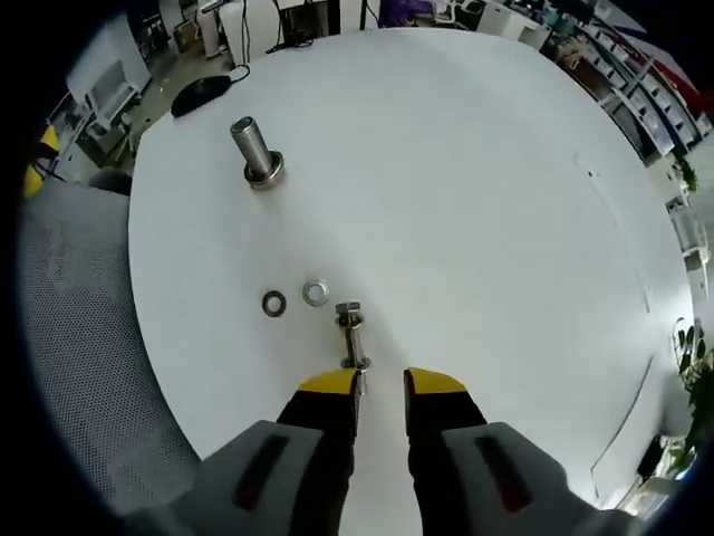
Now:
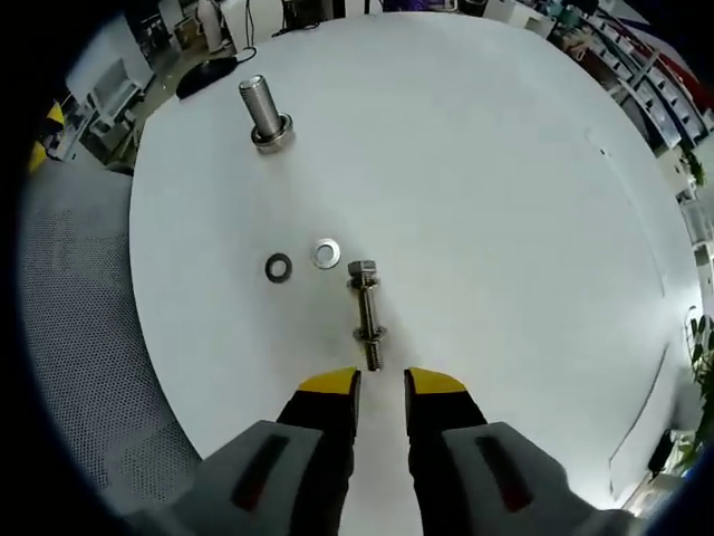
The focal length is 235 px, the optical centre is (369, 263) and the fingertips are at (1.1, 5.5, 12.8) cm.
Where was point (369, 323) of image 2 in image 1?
[355, 355]
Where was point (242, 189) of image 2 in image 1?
[237, 224]
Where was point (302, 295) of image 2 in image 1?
[296, 328]
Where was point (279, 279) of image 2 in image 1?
[274, 314]
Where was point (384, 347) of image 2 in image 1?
[370, 375]
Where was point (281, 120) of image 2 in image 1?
[273, 157]
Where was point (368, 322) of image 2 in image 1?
[354, 354]
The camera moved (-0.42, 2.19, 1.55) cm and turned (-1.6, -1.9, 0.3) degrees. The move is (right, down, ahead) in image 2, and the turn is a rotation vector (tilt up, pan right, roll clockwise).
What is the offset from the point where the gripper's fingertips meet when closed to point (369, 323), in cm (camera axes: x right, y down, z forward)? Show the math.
Match in image 1: (355, 355)
Lens distortion: too large to triangulate
Depth ≈ 13.4 cm
Right of the camera = (x - centre x) × depth / focal length = (369 - 369) × 13.4 / 235 = 0.0 cm
Down from the camera = (y - centre y) × depth / focal length = (323 - 263) × 13.4 / 235 = 3.4 cm
From the fingertips = (right, down, depth) - fingertips = (0.0, 3.4, 13.4) - (1.1, 5.5, 12.8) = (-1.1, -2.1, 0.6) cm
Between the fingers? no
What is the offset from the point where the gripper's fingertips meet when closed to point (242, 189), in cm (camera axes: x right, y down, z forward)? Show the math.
Match in image 1: (237, 224)
Lens distortion: too large to triangulate
Depth ≈ 16.5 cm
Right of the camera ≈ -10.4 cm
Down from the camera ≈ -6.1 cm
From the fingertips = (right, down, depth) - fingertips = (-10.4, -6.1, 16.5) - (1.1, 5.5, 12.8) = (-11.5, -11.6, 3.7) cm
Between the fingers? no
